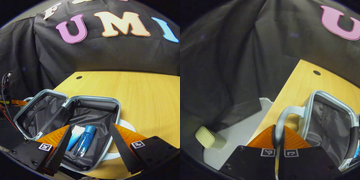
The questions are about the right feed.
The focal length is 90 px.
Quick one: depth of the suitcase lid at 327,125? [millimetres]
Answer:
191 mm
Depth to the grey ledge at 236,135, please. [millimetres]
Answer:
782 mm
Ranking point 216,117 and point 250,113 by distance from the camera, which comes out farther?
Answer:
Point 250,113
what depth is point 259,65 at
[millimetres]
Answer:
659 mm
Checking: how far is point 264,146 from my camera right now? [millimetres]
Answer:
73 mm
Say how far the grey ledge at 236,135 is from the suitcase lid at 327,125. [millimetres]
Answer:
950 mm
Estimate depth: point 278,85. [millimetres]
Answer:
830 mm
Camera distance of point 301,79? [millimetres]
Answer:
387 mm
